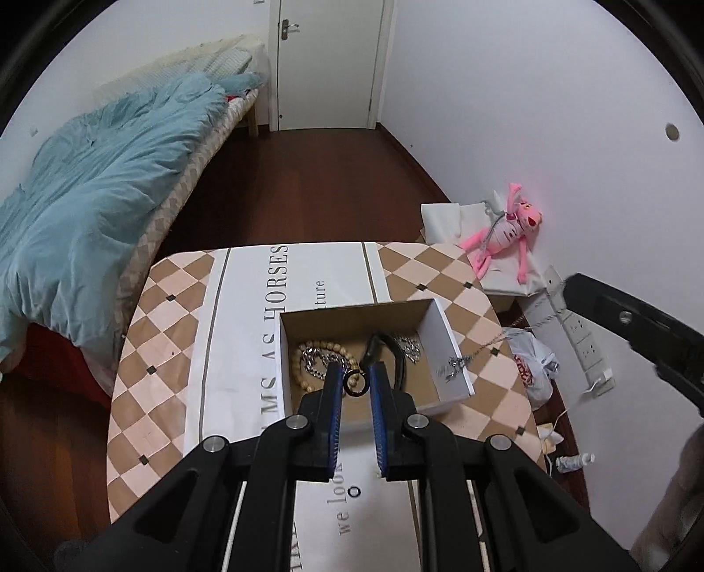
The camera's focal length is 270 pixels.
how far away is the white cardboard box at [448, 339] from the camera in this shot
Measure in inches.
10.7 in

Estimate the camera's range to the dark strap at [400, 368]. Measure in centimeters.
30.9 cm

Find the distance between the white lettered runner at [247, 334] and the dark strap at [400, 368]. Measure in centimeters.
19.6 cm

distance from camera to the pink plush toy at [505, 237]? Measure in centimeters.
77.8 cm

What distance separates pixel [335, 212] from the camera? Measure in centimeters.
124.1 cm

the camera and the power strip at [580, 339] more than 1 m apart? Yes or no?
no

